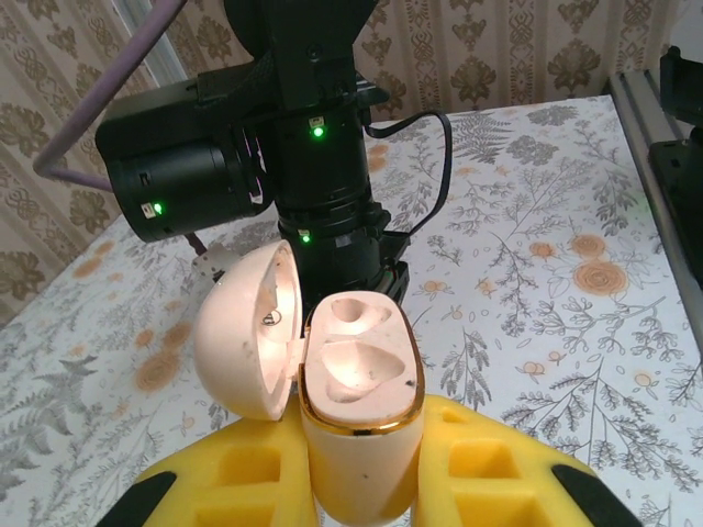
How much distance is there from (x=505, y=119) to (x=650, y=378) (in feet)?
1.355

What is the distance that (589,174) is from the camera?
0.454m

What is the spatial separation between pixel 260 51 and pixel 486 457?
0.564ft

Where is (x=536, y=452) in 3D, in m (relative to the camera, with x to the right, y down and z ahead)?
(0.028, 0.029, 0.065)

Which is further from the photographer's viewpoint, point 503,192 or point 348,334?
point 503,192

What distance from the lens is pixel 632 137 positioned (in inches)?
19.01

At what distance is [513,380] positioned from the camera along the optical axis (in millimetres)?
304

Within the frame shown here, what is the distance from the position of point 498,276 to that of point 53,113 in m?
0.652

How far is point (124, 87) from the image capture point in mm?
722

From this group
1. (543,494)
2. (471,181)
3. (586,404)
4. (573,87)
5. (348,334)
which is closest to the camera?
(543,494)

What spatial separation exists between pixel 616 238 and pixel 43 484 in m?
0.523

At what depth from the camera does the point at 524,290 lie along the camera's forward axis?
0.362 metres

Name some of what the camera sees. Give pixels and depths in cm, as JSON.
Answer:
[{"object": "charging case", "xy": [357, 439], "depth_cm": 6.4}]

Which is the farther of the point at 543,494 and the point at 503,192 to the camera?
the point at 503,192

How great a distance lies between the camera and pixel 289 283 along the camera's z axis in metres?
0.105

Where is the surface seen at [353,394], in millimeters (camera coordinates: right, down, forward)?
(0, 22, 74)

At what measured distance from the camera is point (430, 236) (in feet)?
1.460

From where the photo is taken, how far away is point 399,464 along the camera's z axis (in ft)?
0.224
